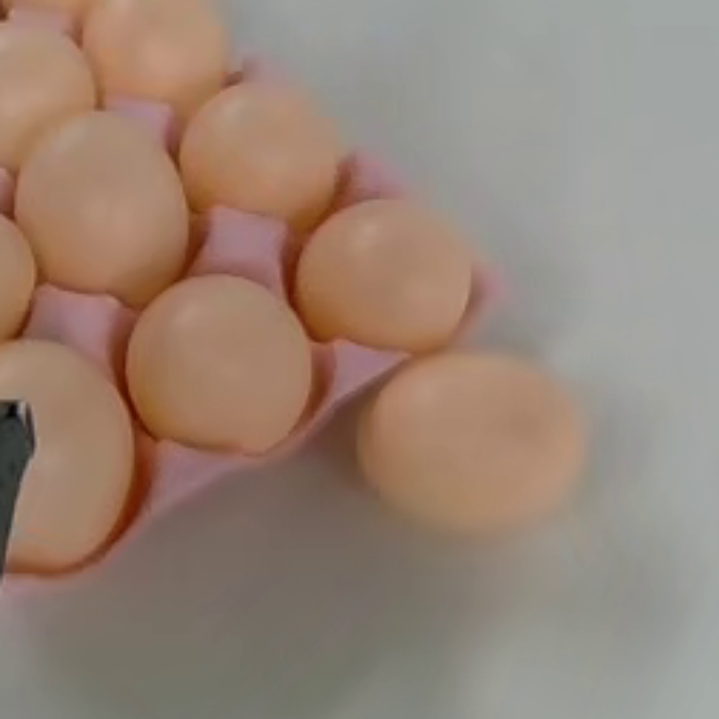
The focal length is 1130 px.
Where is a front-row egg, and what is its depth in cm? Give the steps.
Pixel: (84, 457)
Edge pixels: (6, 342), (96, 552)
Apparent size = sqrt((96 - 6)**2 + (552 - 342)**2) = 228 px
Real size ~ 4.5 cm
Depth = focal length * real size / apparent size = 1130 * 4.5 / 228 = 22.3 cm
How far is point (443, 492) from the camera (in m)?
0.239
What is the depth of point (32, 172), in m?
0.261
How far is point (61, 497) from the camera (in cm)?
21.9
